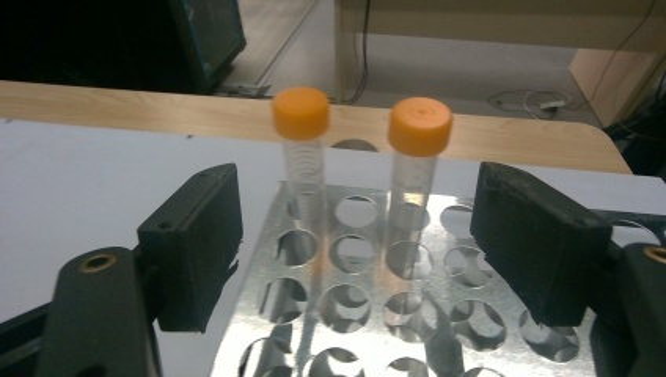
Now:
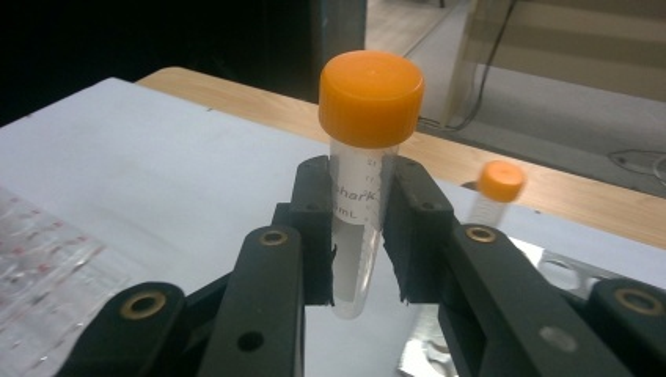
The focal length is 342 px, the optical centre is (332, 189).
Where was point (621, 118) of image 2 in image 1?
[490, 65]
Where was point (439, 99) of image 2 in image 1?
[330, 76]
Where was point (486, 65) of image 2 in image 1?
[363, 33]
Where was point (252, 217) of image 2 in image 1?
[65, 243]
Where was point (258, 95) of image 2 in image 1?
[86, 94]
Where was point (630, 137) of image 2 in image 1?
[501, 81]
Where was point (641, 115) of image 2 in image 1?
[505, 60]
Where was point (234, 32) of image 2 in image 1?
[81, 36]
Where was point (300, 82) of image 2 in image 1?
[179, 82]
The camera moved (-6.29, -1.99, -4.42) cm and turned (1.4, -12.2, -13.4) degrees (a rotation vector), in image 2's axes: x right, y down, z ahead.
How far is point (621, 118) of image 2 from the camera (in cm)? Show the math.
In image 1: (490, 65)
Lens distortion: small
Corrected for the turn = (490, 65) rotated by (-1.4, 12.2, 13.4) degrees = (616, 112)
Parallax in y = 112 - 118 = -6 px, too small to triangulate
Depth by eye ≈ 168.4 cm
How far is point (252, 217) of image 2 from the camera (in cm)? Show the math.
In image 1: (65, 243)
Lens distortion: small
Corrected for the turn = (65, 243) rotated by (-1.4, 12.2, 13.4) degrees = (161, 196)
Parallax in x = 161 - 252 = -91 px
Pixels from centre = 161 - 332 = -171 px
Depth = (focal length × move right - pixels from centre × move ahead) / parallax = (342 × (-6.29) - (-171) × (-4.42)) / (-91) = (-2151.18 - 755.82) / (-91) = -2907 / (-91) = 31.9 cm
